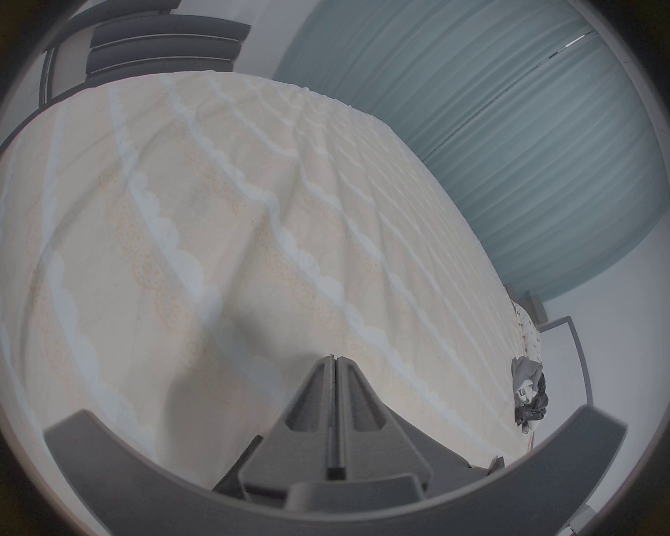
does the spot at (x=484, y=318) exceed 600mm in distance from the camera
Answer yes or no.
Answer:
no
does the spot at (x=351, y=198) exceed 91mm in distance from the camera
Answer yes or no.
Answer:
yes
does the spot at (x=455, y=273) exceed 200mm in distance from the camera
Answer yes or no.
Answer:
yes
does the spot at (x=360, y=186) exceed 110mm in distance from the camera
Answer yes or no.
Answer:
yes
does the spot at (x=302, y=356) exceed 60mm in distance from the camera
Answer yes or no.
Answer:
yes
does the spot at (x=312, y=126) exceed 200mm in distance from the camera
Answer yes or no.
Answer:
yes
